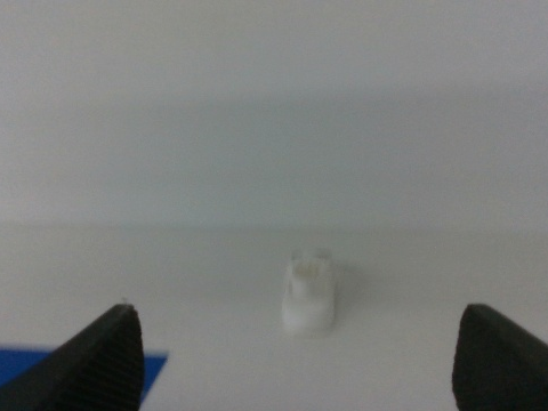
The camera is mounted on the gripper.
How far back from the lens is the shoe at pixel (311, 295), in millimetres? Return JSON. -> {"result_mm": 480}
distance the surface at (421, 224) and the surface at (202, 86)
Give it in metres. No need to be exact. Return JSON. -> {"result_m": 0.32}
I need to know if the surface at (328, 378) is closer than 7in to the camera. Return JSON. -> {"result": false}
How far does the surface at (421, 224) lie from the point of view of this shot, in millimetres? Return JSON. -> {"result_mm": 655}
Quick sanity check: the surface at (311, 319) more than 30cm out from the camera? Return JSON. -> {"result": true}
